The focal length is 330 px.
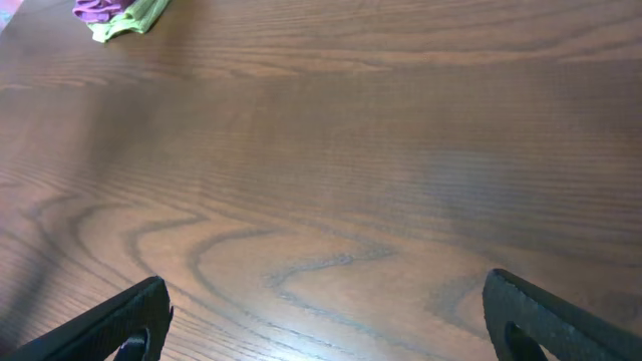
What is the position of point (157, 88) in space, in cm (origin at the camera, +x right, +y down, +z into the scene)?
(-22.7, -12.8, 45.9)

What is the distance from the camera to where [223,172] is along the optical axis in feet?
1.169

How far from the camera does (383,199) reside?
0.280 m

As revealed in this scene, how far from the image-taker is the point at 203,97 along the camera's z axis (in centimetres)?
41.6

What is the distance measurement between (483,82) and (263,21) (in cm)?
29.1

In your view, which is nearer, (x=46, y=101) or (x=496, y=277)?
(x=496, y=277)

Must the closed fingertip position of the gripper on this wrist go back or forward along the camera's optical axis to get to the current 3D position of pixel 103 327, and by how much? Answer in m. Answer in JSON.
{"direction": "back", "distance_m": 0.023}

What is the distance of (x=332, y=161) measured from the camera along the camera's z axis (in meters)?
0.312

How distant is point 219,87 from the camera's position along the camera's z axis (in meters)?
0.413

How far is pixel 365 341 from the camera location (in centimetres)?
24.4

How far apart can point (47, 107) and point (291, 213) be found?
1.731 feet

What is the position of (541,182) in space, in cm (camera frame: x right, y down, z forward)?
(16.7, 0.2, 24.1)

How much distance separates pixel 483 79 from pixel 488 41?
1.71 inches

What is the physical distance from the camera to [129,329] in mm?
80

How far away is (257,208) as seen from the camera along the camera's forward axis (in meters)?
0.323

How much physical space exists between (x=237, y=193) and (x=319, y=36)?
207 mm

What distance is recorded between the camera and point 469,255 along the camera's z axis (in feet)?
0.788

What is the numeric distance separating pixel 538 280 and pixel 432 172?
4.18 inches

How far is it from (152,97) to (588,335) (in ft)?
1.664

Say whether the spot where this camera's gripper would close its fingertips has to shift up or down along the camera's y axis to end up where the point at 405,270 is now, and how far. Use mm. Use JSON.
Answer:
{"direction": "down", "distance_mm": 36}

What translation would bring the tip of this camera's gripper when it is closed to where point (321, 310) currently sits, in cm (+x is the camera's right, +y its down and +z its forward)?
(0.3, 7.2, 16.9)

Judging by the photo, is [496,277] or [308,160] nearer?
[496,277]

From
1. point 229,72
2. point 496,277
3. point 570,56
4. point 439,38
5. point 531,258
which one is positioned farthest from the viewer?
point 229,72

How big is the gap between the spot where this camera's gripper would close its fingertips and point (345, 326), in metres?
0.178

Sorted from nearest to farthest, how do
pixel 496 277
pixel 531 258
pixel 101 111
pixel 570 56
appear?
pixel 496 277 → pixel 531 258 → pixel 570 56 → pixel 101 111

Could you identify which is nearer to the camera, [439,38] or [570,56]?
[570,56]

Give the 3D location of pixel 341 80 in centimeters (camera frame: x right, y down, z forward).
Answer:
(2.5, -10.4, 34.6)
